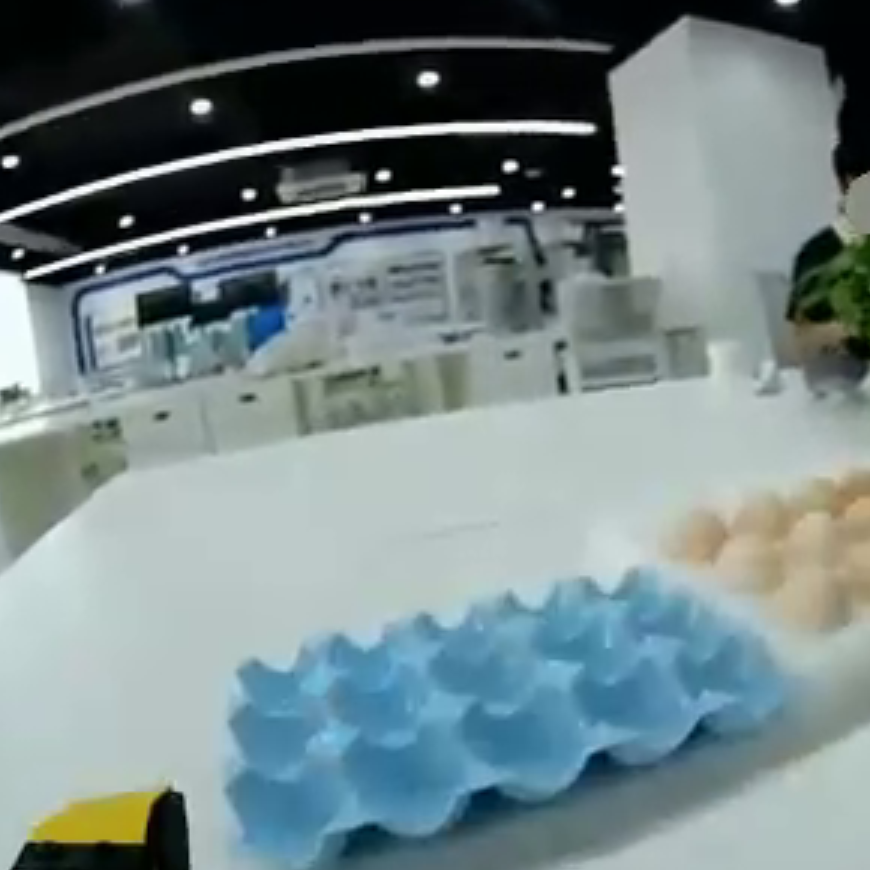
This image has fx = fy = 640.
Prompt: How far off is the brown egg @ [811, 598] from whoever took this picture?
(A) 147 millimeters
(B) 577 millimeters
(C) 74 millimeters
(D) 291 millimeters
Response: D

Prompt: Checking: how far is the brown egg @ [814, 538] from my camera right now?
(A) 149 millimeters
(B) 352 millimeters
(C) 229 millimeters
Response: B

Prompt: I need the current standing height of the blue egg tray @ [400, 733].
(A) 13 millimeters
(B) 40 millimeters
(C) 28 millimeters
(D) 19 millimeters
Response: B

